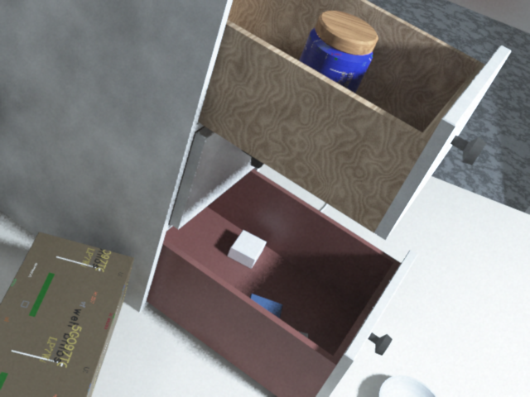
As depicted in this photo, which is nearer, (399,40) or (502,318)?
(399,40)

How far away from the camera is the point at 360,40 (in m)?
0.580

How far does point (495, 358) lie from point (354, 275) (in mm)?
250

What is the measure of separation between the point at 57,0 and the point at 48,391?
37.0 cm

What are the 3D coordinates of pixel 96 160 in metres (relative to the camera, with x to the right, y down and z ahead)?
(-0.184, -0.041, 0.682)

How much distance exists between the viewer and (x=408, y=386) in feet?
2.621

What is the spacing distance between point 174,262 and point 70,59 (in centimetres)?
24.9

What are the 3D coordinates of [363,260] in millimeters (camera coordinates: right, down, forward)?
(132, 82, 833)

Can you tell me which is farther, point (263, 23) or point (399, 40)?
point (263, 23)

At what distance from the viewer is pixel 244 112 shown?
0.569 metres

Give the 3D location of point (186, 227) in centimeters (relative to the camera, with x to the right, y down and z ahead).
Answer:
(-11.2, 4.1, 89.2)

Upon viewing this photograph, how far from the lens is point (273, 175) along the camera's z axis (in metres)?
1.060

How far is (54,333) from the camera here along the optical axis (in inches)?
24.39

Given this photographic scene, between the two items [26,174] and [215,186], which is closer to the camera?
[215,186]

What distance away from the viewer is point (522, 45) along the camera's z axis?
184.39 inches

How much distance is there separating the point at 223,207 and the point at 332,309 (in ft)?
0.713

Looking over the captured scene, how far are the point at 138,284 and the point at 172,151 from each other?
20.7cm

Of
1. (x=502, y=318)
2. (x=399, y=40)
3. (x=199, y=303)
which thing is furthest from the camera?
(x=502, y=318)

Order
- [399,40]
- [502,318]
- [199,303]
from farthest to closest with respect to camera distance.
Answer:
[502,318] → [199,303] → [399,40]

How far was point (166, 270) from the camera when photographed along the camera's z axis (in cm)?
73.1

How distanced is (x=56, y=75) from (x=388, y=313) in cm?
55.4

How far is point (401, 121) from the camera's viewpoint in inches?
19.79

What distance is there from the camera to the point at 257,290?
33.20 inches
